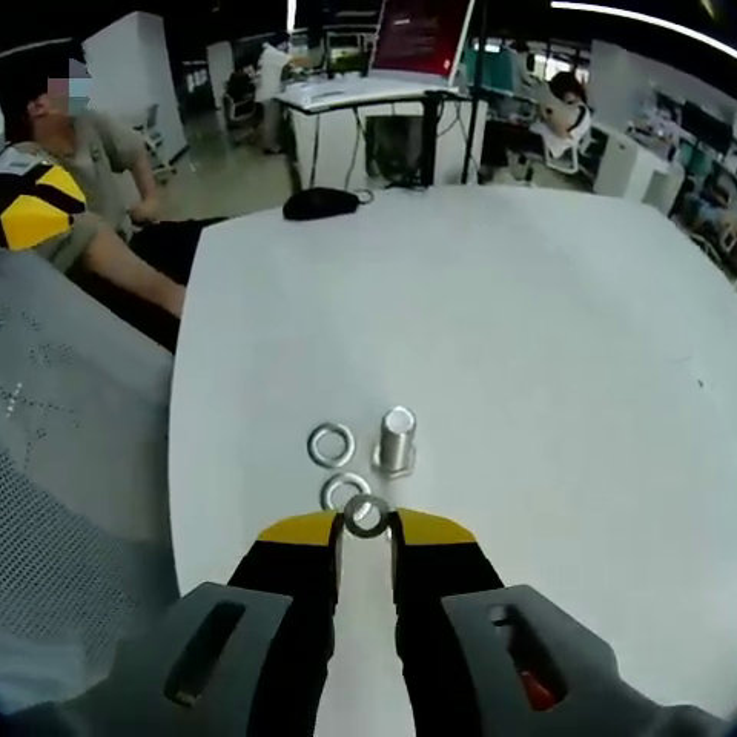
**Question:** the small metal washer seen at [329, 429] broader than 7 centimeters
A) No
B) Yes
**Answer:** A) No

**Question:** Find the depth of the small metal washer seen at [329, 429].
A) 98 centimeters
B) 49 centimeters
C) 12 centimeters
D) 24 centimeters
**Answer:** D) 24 centimeters

